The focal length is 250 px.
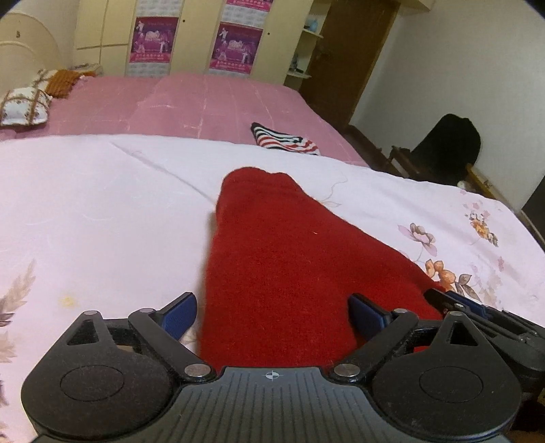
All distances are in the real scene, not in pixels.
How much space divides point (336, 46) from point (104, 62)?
2.394 m

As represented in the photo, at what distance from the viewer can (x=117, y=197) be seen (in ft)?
0.663

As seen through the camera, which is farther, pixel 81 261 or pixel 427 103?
pixel 427 103

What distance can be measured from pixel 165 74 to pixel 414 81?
2474 mm

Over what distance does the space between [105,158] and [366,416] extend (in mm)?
312

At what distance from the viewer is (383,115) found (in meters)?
2.593

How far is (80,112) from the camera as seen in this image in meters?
0.847

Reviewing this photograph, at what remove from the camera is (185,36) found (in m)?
1.552

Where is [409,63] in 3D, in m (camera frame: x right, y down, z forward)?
(1.500, -1.906, 2.034)

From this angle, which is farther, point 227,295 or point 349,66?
point 349,66

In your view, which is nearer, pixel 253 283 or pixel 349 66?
pixel 253 283

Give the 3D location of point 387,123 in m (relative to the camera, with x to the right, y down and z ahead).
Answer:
(1.323, -1.303, 2.556)

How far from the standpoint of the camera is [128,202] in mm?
202

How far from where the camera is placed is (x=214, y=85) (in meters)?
1.284

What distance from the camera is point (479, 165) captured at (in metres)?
1.512

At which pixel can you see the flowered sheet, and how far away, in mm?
[102, 204], 190 mm

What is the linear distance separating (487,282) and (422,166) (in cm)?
200.3

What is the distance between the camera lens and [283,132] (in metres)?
0.985
